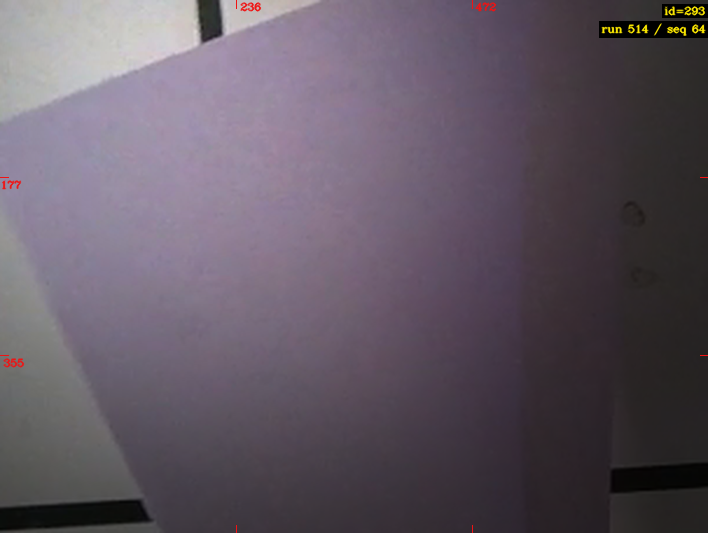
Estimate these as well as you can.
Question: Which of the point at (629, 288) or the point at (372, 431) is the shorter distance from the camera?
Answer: The point at (372, 431)

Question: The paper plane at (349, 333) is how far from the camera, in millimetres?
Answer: 115 mm

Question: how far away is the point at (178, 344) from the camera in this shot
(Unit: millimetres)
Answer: 114 mm

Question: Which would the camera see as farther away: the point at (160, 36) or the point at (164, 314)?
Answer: The point at (160, 36)

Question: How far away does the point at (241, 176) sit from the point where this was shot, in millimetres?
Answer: 112 mm

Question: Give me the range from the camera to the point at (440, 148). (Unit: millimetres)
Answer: 113 mm

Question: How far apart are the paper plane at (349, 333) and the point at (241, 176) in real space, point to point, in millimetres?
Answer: 22 mm

